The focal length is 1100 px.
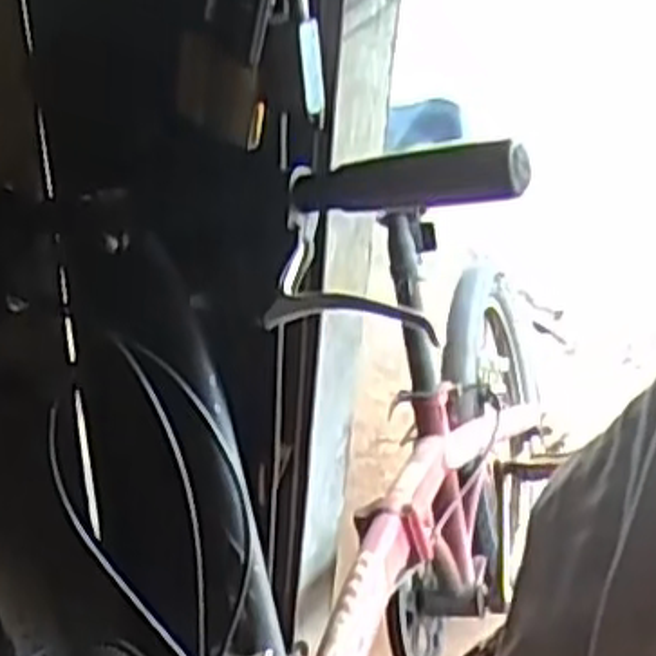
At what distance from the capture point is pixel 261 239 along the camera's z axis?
2.167 ft

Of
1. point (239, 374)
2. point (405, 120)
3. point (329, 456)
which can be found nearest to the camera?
point (239, 374)

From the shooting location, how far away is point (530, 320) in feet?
7.42

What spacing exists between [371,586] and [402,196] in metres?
0.54

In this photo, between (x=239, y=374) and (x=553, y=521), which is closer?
(x=553, y=521)

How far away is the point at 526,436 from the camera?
4.990 feet

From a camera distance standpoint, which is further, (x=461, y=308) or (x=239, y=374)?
(x=461, y=308)

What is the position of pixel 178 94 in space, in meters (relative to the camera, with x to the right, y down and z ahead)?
(-0.082, -0.127, 0.613)

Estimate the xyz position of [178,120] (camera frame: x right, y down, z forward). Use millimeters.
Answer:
(-84, -116, 627)

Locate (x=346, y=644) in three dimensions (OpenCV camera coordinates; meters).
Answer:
(0.017, 0.281, 0.961)

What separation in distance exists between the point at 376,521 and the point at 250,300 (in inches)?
18.67

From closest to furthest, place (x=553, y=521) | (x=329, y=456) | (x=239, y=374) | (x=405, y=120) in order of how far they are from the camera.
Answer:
(x=553, y=521), (x=239, y=374), (x=329, y=456), (x=405, y=120)

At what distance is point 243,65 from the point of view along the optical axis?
57.3 cm

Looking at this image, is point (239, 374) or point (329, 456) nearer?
point (239, 374)

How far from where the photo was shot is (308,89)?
1.779ft

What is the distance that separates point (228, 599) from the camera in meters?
0.83

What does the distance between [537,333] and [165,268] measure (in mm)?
1671

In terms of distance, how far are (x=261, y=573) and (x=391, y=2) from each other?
399mm

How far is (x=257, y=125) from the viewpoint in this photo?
0.57 metres

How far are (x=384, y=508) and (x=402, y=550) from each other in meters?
0.05

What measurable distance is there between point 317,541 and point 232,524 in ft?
0.85

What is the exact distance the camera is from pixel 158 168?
0.67 meters

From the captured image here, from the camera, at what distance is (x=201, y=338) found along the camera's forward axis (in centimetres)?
72.0
